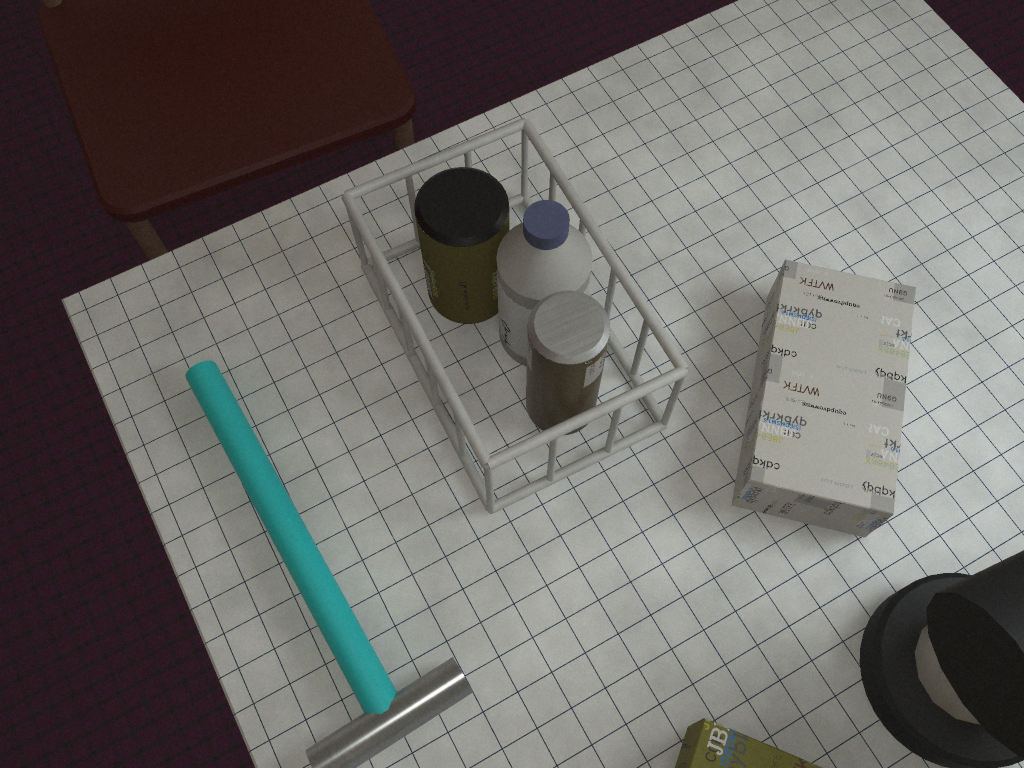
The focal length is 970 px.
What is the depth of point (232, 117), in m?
1.299
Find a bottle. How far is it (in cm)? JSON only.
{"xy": [537, 269], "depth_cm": 64.1}
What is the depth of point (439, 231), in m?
0.661
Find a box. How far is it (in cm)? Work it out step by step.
Position in the image: (827, 400)
Edges: (810, 523), (852, 274)
Size in the image = √((852 − 810)² + (523 − 274)²) = 253 px
Actual size ≈ 18.6 cm
Depth = focal length × actual size / size in the image = 970 × 18.6 / 253 = 71.3 cm
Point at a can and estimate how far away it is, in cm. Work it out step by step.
Position in the image: (564, 357)
Edges: (527, 360), (603, 362)
Size in the image = √((603 − 527)² + (362 − 360)²) = 76 px
Actual size ≈ 4.9 cm
Depth = focal length × actual size / size in the image = 970 × 4.9 / 76 = 62.5 cm
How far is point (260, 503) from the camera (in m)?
0.685
